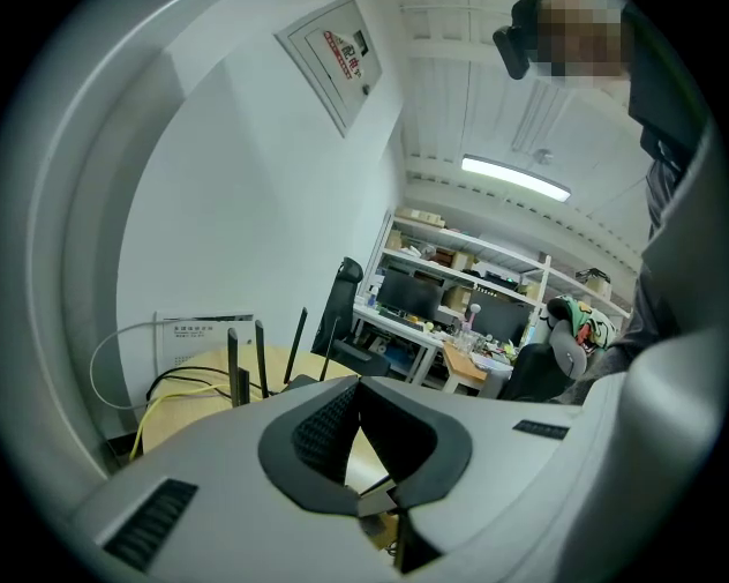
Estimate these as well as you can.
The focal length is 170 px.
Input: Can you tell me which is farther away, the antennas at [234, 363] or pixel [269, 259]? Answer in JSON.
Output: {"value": "pixel [269, 259]"}
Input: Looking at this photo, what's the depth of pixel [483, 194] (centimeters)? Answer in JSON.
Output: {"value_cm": 219.6}
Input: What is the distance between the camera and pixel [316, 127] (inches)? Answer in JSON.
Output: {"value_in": 17.9}
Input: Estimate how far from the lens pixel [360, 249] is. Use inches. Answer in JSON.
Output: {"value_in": 68.7}
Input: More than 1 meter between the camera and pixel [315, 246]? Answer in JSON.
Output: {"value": false}
